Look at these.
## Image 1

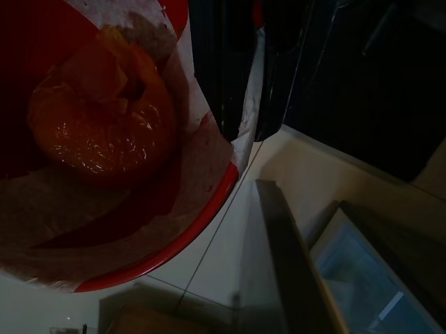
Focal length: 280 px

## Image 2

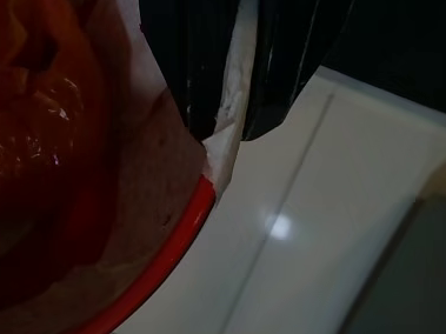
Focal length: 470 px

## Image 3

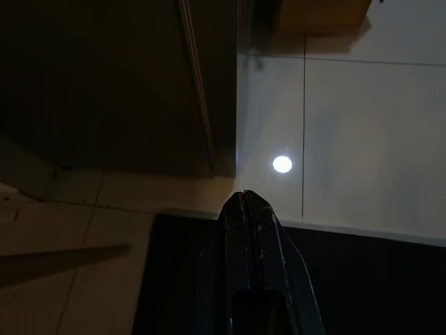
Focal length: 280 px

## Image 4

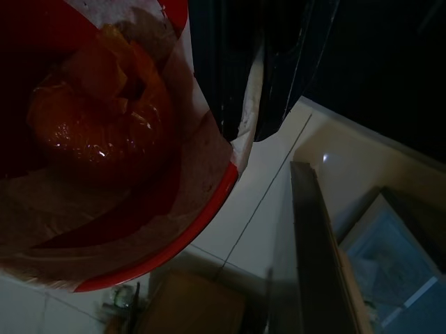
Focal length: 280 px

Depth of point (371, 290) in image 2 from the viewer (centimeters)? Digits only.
81.3
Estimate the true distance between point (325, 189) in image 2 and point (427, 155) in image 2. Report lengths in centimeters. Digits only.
17.6
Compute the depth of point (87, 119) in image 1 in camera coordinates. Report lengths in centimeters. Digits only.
21.4
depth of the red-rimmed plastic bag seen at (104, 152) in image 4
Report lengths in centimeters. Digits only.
19.7
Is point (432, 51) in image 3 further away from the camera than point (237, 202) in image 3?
Yes
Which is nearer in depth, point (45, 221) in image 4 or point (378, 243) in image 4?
point (45, 221) in image 4
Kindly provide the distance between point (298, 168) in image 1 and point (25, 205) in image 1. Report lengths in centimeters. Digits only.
64.7
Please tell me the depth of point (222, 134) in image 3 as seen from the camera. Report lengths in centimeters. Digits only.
54.5
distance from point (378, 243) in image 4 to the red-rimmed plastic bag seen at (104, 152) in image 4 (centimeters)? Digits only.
74.2
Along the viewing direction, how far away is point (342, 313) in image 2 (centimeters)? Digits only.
86.8
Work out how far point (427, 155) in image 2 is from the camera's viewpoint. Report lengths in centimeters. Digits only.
79.9
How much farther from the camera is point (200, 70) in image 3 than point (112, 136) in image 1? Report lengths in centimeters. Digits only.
16.3
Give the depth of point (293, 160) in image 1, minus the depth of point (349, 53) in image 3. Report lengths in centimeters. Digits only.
-22.9
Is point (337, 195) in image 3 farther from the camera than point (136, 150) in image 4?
Yes
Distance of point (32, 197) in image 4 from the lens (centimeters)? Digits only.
20.3
